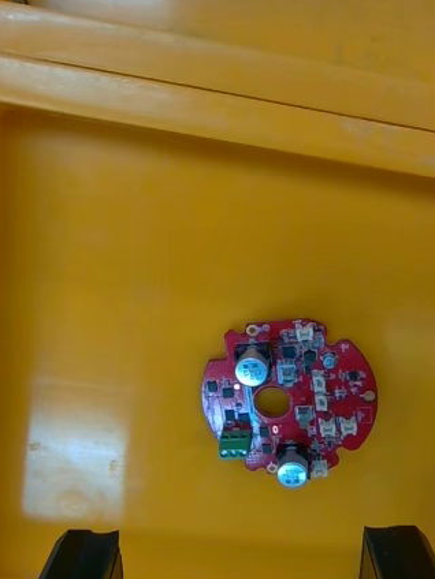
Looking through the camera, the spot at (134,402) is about 29 centimetres away.
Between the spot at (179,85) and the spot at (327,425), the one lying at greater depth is the spot at (327,425).
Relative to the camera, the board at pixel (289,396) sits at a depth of 28 centimetres.
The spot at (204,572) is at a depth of 33 centimetres.
